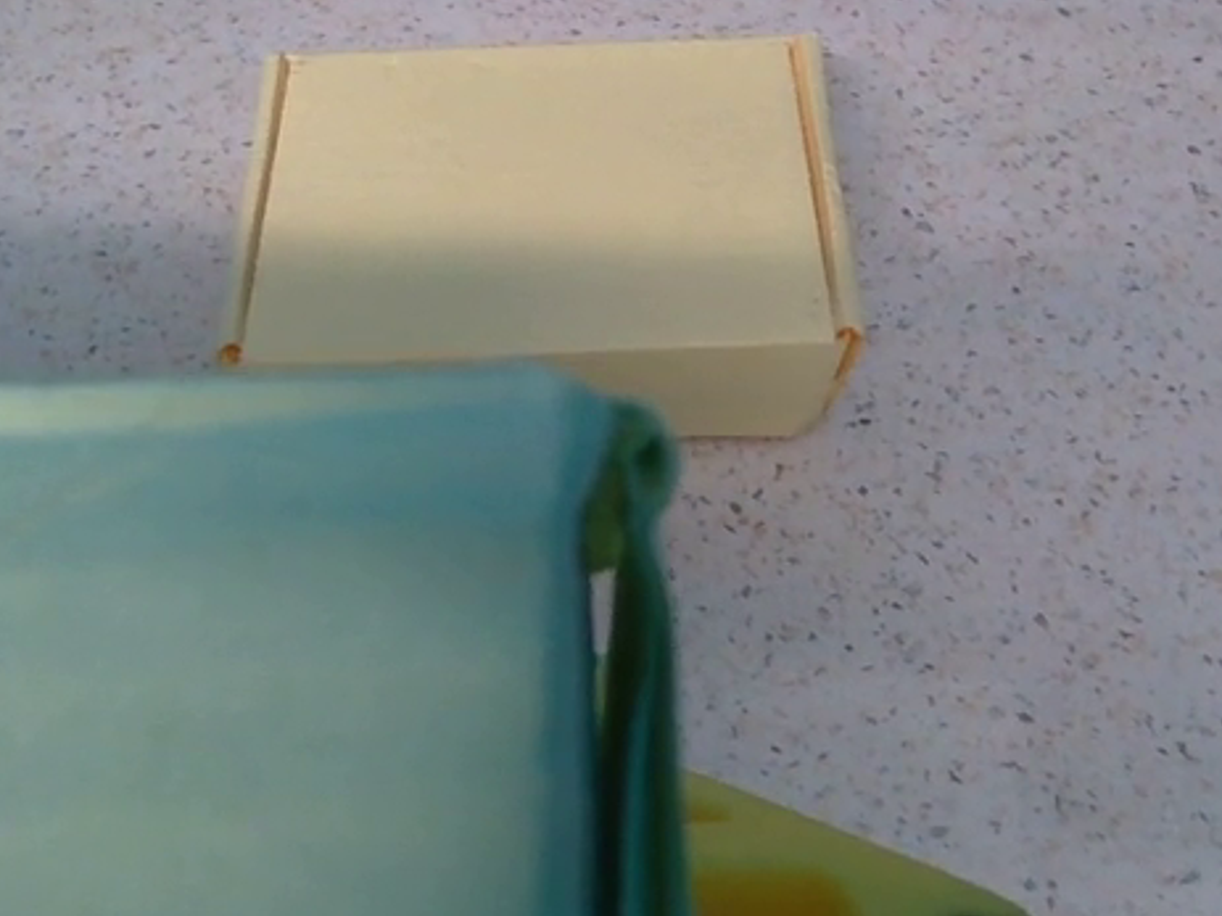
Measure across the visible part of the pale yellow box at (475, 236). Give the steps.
Actual size ≈ 15.0 cm
Opposite edges: (241, 236), (848, 236)
Size in the image = 848 − 241 = 607 px
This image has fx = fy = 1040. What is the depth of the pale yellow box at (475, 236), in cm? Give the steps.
Depth = focal length × actual size / size in the image = 1040 × 15.0 / 607 = 25.7 cm
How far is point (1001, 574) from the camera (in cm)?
25.4
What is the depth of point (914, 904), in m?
0.065
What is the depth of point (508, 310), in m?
0.246
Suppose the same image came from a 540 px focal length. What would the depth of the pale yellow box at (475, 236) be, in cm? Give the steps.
Depth = focal length × actual size / size in the image = 540 × 15.0 / 607 = 13.3 cm
